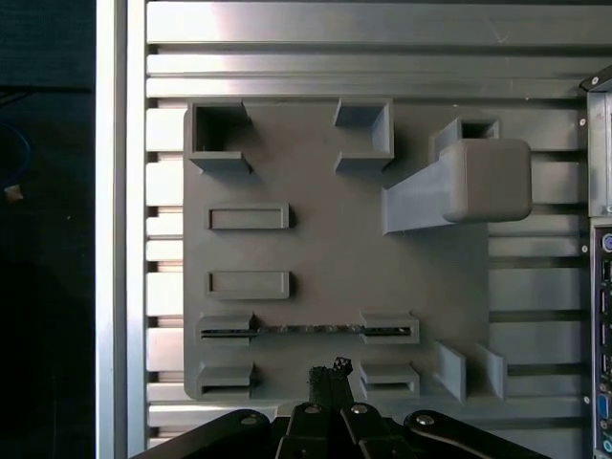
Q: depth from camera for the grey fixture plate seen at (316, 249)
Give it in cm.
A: Approximately 26.8cm
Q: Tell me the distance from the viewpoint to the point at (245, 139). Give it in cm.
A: Approximately 27.0cm
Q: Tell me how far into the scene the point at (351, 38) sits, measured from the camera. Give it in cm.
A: Approximately 27.9cm
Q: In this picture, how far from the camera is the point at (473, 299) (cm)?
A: Approximately 27.1cm
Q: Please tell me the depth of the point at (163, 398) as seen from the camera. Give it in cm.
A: Approximately 27.1cm
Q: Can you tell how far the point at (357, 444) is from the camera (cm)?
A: Approximately 9.8cm
